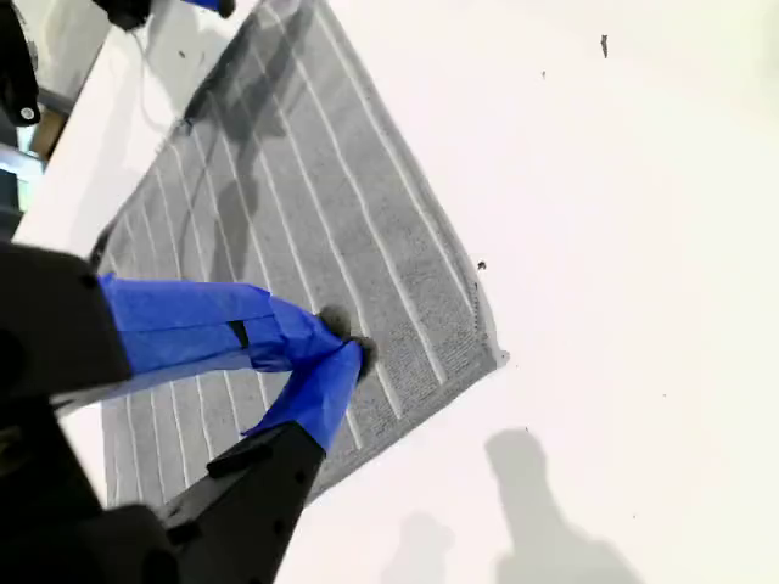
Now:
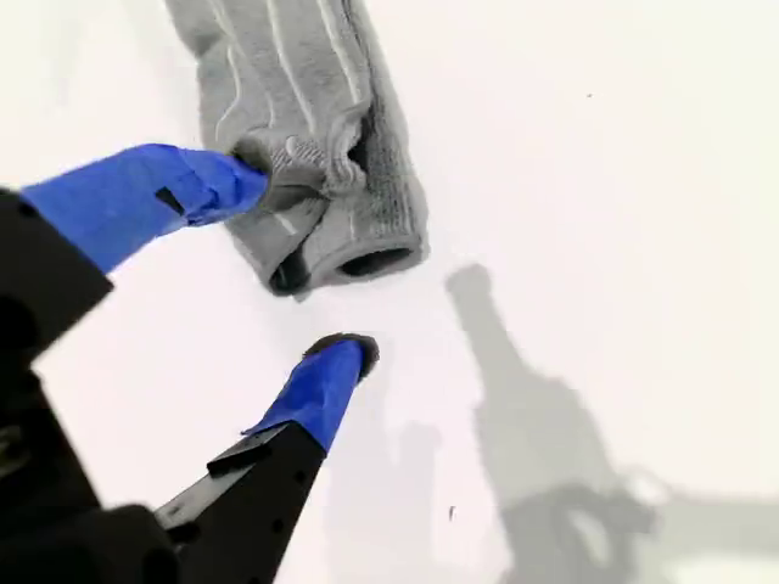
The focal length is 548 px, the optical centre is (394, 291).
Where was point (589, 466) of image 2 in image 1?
out of view
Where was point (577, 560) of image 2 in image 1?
out of view
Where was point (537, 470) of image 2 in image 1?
out of view
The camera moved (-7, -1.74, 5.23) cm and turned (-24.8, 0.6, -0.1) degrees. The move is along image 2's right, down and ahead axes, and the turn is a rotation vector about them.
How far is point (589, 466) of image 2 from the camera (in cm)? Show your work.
Same point in image 1: out of view, so can't triangulate
Estimated depth ≈ 18.2 cm
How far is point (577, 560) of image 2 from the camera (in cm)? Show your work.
Same point in image 1: out of view, so can't triangulate
Estimated depth ≈ 19.0 cm
